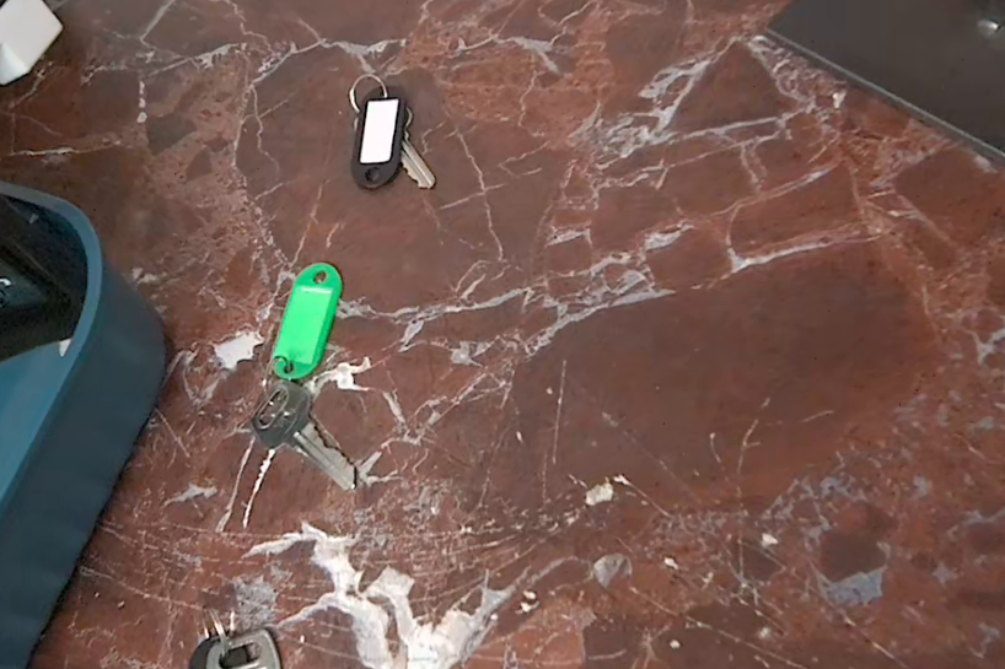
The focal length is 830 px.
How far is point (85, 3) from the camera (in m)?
0.486
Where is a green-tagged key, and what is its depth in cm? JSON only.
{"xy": [301, 338], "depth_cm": 33.3}
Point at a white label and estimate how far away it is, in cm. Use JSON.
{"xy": [375, 149], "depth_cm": 36.4}
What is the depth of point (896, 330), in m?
0.270
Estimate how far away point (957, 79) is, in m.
0.298
